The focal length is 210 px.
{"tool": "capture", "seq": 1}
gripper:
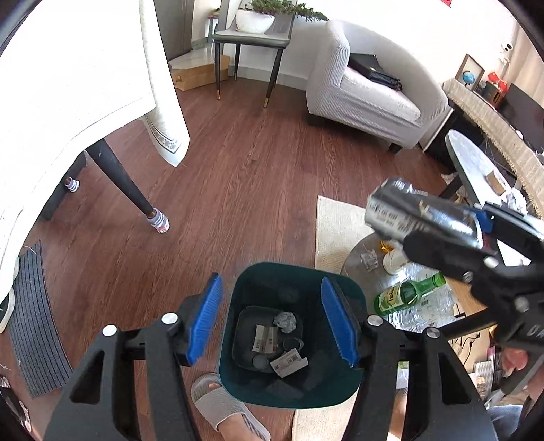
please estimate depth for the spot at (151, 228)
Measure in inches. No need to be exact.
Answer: 24
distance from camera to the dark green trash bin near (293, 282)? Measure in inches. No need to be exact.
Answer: 15
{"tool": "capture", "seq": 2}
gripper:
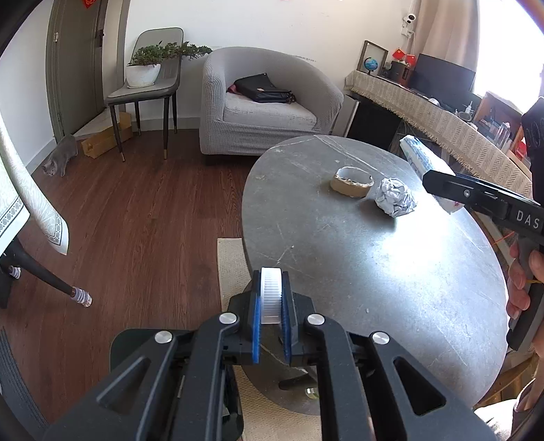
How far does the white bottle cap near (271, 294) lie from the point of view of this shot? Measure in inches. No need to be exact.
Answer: 4
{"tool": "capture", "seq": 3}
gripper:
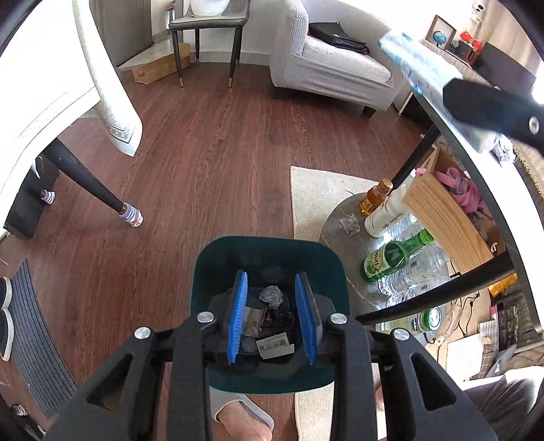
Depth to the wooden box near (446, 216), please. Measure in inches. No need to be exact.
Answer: 10
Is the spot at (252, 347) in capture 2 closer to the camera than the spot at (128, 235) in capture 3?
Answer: Yes.
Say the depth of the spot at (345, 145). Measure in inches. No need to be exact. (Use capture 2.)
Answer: 14
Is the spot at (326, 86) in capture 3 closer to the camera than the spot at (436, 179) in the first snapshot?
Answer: Yes.
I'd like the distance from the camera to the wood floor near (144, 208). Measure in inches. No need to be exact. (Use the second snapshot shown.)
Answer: 33
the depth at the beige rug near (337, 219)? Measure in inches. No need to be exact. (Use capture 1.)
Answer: 30
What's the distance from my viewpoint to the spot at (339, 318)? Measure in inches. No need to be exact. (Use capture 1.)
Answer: 3
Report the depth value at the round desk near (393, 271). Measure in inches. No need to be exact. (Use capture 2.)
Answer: 7
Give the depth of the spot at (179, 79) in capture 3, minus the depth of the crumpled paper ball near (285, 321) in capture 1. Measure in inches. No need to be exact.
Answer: 18
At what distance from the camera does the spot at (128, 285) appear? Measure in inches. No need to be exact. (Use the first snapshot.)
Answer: 20
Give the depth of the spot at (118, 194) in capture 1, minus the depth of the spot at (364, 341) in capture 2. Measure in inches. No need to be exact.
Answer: 23
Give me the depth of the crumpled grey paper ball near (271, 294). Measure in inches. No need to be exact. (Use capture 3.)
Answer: 20
